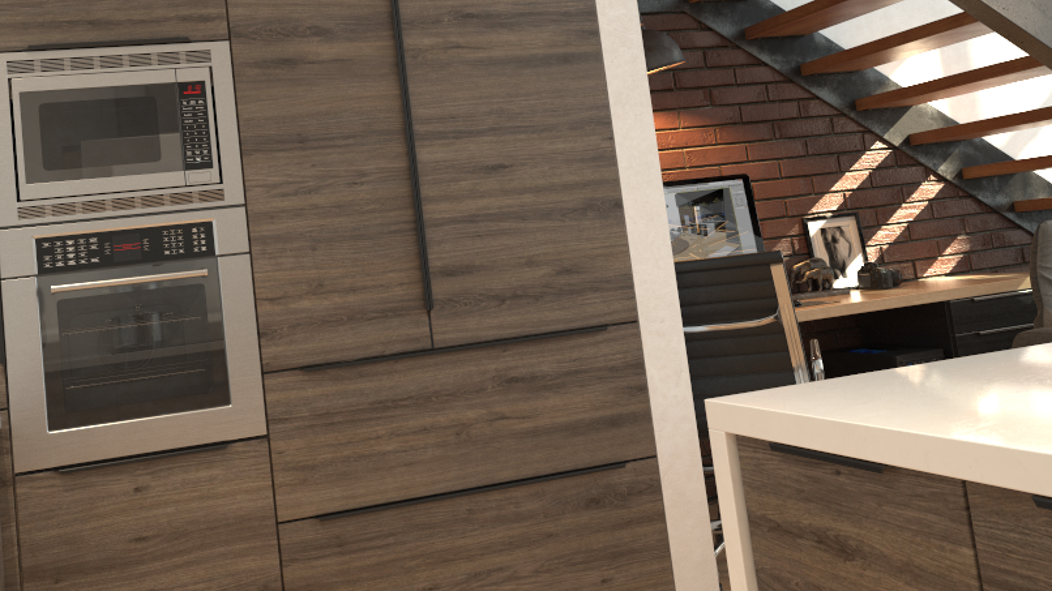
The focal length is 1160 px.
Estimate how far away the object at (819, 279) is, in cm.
477.2
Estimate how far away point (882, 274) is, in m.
4.76
